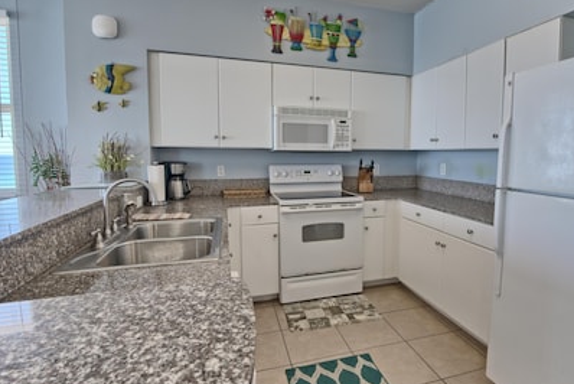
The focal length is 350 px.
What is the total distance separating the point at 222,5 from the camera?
289cm

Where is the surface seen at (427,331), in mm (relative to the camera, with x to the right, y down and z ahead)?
(1017, 987, 2368)

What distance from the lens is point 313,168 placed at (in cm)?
327

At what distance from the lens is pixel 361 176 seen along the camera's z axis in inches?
133

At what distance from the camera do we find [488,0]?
2.27 metres

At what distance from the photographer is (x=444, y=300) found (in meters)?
2.39

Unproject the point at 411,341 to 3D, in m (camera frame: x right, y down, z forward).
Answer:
(0.86, 1.00, 2.26)

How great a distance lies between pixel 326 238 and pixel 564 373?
1.82 meters

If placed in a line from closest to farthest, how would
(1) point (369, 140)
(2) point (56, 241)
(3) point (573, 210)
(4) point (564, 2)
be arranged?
(3) point (573, 210), (2) point (56, 241), (4) point (564, 2), (1) point (369, 140)

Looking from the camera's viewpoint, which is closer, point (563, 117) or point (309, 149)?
point (563, 117)

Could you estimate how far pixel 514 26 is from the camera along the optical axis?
6.75ft

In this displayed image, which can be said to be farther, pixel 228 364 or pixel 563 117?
pixel 563 117

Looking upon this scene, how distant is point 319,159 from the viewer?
133 inches

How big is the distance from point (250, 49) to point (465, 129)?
1.88 metres

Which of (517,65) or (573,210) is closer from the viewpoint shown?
(573,210)

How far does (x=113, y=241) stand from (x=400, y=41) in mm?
2924

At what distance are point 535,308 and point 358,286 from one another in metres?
1.67

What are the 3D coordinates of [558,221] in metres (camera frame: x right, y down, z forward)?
(1.12, 0.12, 1.28)

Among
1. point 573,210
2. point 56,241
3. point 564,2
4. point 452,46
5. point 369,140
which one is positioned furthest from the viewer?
point 369,140

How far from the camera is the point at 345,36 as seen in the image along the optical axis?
3.09m

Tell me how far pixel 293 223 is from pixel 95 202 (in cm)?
139

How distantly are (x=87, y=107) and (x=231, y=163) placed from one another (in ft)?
3.77

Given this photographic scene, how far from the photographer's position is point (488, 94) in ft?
7.31
